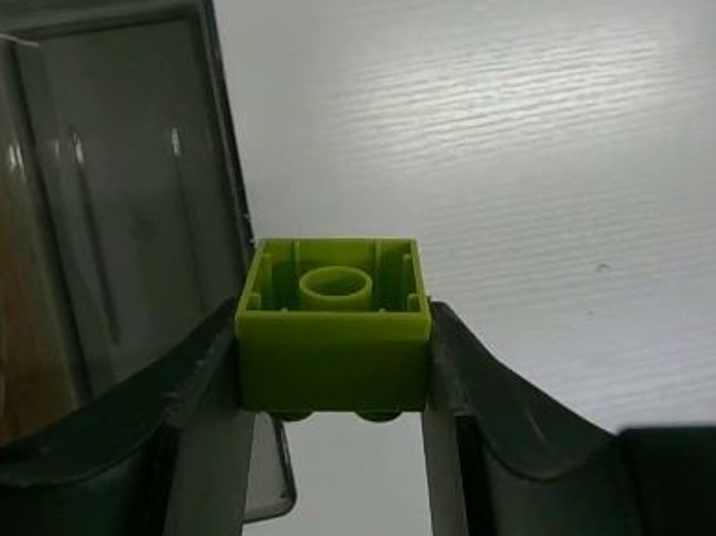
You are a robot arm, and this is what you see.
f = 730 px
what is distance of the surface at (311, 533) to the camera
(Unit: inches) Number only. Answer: 11.3
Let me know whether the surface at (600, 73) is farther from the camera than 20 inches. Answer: No.
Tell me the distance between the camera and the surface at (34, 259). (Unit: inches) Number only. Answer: 9.7
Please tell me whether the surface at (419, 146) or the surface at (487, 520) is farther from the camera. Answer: surface at (419, 146)
